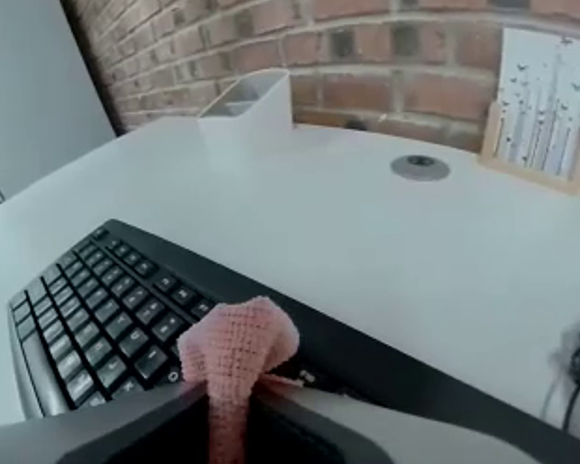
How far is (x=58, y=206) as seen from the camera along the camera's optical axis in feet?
1.170

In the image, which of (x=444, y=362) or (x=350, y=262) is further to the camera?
(x=350, y=262)

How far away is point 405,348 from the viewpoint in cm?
14.1

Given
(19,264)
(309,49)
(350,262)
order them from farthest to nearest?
(309,49) → (19,264) → (350,262)

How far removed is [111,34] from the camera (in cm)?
67.5

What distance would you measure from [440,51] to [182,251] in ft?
1.106

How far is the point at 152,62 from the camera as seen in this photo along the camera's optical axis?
632 mm

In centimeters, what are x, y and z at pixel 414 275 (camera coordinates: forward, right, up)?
(17.9, 8.1, -2.8)

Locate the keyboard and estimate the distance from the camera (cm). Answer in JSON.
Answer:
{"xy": [88, 309], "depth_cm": 15.9}

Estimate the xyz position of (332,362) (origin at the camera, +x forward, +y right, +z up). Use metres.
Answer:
(0.117, 0.019, -0.056)

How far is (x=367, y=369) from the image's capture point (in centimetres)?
11.2

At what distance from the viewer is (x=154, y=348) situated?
0.130 metres

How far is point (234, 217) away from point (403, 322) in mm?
166

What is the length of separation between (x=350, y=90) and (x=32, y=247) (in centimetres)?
47.7

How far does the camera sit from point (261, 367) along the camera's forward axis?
9.8 centimetres

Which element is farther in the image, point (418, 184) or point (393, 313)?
point (418, 184)

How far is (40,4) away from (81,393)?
1.195 metres

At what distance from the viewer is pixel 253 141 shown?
0.352 metres

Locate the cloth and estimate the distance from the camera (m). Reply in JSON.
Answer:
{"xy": [234, 347], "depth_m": 0.096}
